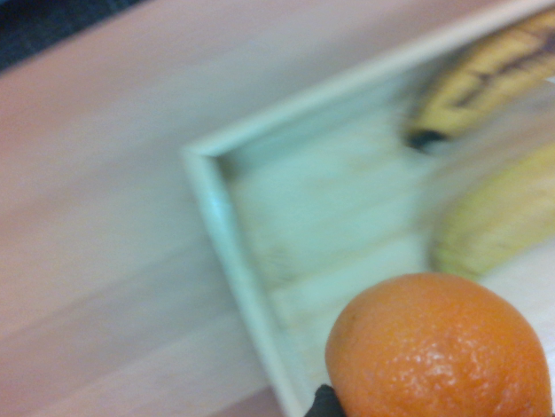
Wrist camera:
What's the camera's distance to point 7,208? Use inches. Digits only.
12
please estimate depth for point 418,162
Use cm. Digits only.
28
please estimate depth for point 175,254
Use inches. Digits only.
12
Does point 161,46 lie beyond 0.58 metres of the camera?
no
